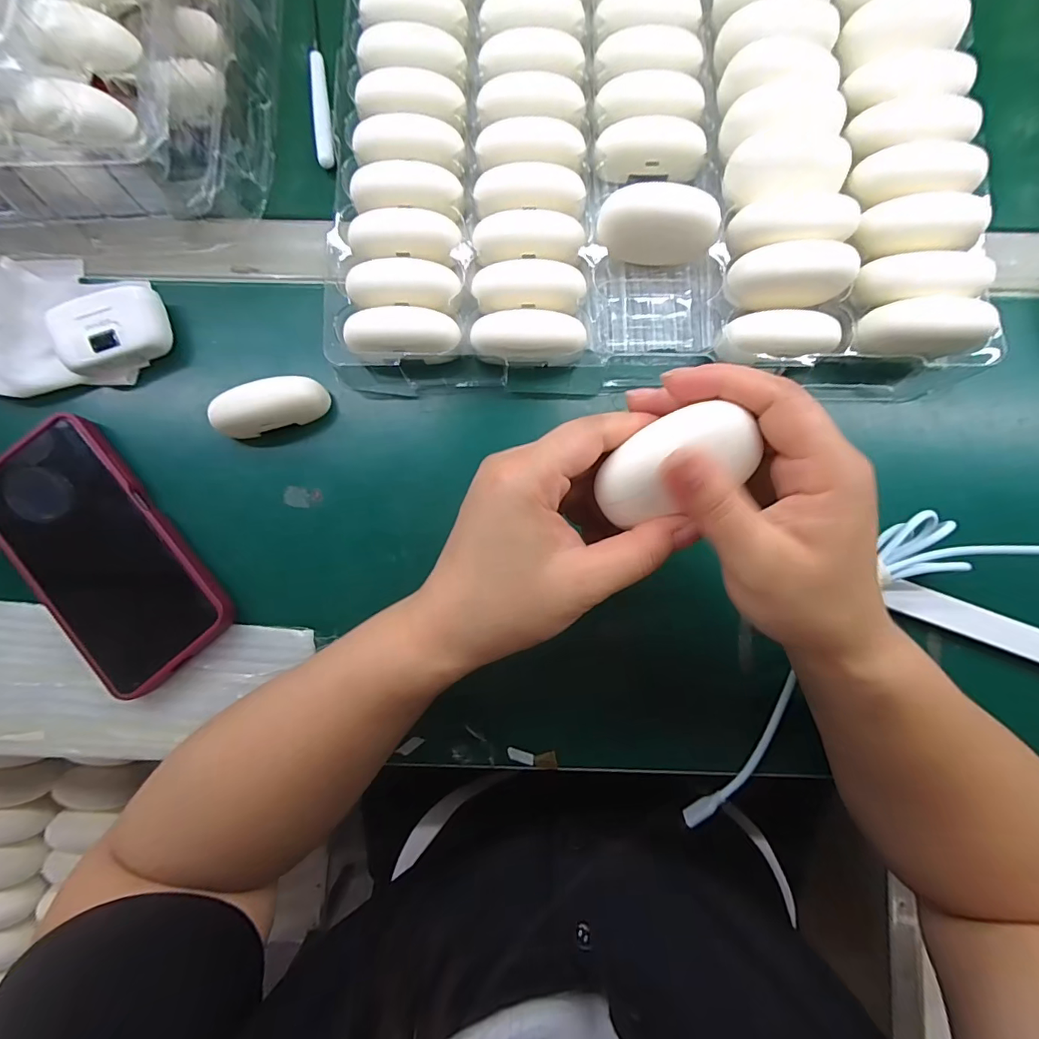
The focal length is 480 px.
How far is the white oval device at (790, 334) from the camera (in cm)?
28.8
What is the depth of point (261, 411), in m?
0.278
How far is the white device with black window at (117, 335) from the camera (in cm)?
29.1
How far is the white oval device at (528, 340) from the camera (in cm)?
28.9
